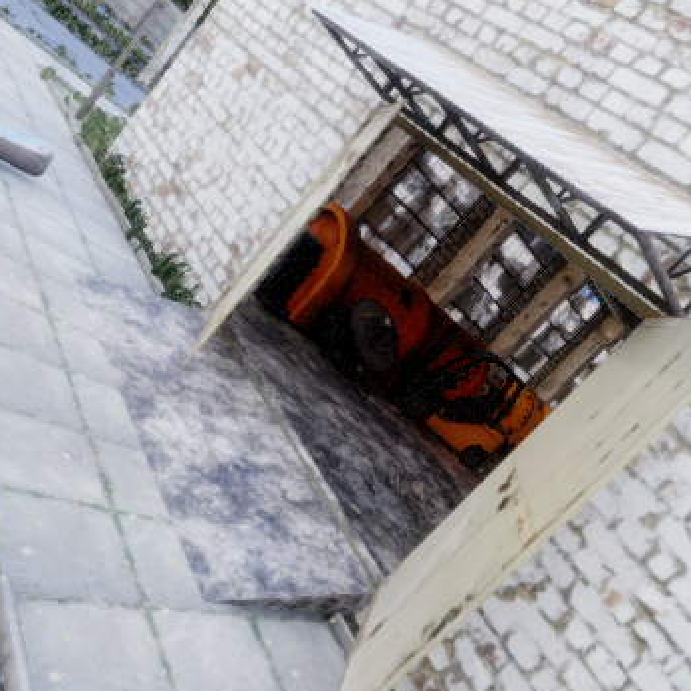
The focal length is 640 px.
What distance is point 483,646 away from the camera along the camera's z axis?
17.8 ft

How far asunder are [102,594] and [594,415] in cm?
379

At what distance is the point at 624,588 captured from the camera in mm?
4845

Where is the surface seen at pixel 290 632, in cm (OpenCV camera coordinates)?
(-49, 262, 559)

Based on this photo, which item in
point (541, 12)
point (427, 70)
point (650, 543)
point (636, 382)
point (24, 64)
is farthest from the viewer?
point (24, 64)

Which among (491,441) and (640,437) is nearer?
(640,437)

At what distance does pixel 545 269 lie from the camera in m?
22.6

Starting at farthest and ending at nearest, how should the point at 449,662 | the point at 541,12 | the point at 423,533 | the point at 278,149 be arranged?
the point at 278,149
the point at 423,533
the point at 541,12
the point at 449,662

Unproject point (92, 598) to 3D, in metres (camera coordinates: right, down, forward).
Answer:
(-1.72, 1.78, 4.52)

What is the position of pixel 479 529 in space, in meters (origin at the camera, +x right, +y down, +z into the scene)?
(1.06, 1.46, 4.77)

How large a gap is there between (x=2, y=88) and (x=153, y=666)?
43.1ft

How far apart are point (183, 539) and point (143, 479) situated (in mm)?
749

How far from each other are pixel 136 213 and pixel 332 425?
5.78 metres

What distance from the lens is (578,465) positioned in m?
3.92

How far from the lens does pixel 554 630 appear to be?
5.07m

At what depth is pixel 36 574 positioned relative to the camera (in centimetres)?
441

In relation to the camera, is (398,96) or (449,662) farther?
(398,96)

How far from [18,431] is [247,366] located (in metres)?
4.07

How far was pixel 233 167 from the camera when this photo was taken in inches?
462

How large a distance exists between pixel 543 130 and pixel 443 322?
9.71m

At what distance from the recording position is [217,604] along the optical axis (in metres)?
5.28

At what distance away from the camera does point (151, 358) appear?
8.27 meters
